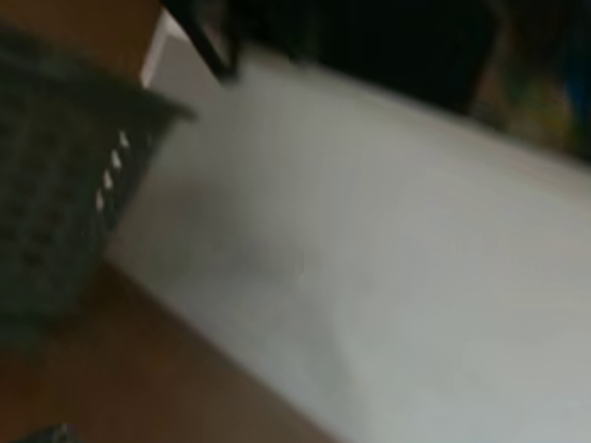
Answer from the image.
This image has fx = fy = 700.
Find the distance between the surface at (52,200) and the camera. 68.6 cm
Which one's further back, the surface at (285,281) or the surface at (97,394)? the surface at (285,281)
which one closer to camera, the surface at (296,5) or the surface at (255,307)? the surface at (296,5)
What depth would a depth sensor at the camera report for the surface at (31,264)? 71.2 cm
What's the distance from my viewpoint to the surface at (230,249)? 98.5 cm
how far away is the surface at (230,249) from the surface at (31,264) 31.7 cm
